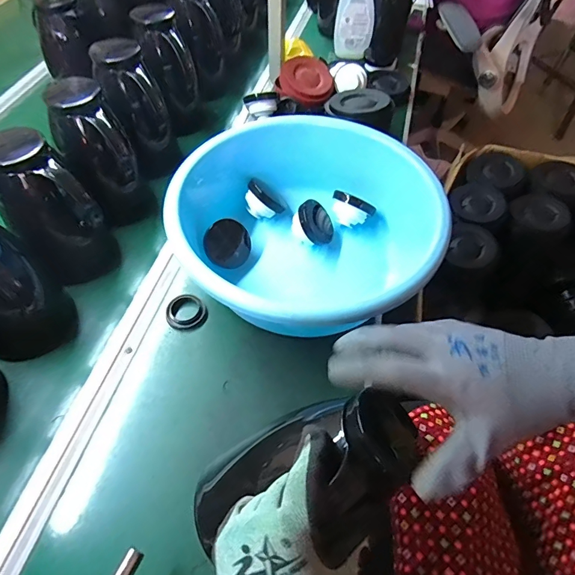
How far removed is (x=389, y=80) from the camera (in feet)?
3.243

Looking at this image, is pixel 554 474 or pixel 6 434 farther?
pixel 6 434

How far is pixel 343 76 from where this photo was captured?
0.914 m

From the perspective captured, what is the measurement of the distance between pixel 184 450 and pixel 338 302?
0.988 ft

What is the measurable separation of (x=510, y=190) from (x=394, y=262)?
40.9 cm

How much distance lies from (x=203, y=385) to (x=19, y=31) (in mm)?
991

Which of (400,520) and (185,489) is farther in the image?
(185,489)

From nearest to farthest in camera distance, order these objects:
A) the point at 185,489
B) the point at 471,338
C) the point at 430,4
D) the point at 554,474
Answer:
1. the point at 471,338
2. the point at 554,474
3. the point at 185,489
4. the point at 430,4

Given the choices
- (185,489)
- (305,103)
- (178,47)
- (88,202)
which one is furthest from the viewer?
(305,103)

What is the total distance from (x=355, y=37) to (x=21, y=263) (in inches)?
36.46

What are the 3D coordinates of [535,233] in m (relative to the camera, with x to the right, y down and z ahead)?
(0.516, -0.112, 0.850)

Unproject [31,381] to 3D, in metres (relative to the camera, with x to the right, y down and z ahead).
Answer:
(-0.354, 0.130, 0.565)

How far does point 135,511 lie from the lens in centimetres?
47.4

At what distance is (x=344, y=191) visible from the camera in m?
0.679

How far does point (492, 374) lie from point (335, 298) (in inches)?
14.12

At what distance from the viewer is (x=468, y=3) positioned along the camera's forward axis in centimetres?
134.4

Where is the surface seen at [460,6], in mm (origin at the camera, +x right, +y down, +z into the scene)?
(556, -904, 1313)

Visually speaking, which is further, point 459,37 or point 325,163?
point 459,37

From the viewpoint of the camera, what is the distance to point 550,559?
16.17 inches

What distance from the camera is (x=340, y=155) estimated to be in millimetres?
650

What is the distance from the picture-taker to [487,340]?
0.313 meters

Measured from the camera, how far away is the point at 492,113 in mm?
1543

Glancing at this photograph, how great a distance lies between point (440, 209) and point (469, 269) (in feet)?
0.802
